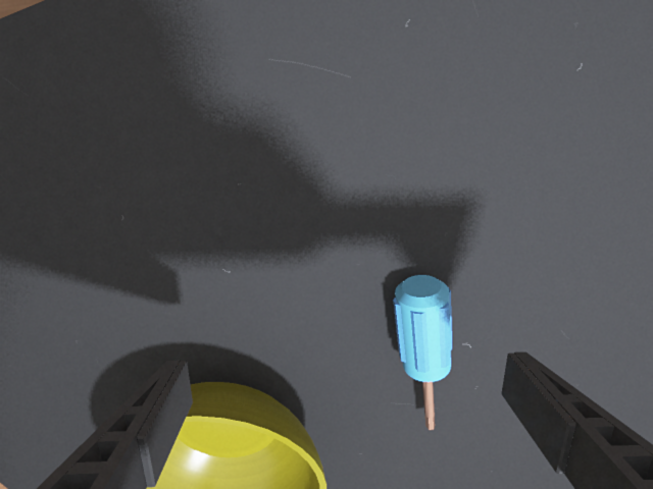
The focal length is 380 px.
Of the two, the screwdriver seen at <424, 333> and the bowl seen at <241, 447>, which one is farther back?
The bowl is deeper.
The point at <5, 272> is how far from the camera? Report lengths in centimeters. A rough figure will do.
It's about 16 cm away.
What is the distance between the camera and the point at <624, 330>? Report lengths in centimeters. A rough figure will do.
The depth is 19 cm.
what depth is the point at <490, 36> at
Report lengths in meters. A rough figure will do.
Roughly 0.13 m from the viewpoint.
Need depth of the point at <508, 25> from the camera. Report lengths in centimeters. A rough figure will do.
Somewhere near 12 cm.
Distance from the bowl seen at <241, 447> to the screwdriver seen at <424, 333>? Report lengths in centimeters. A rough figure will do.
Roughly 13 cm in a straight line.
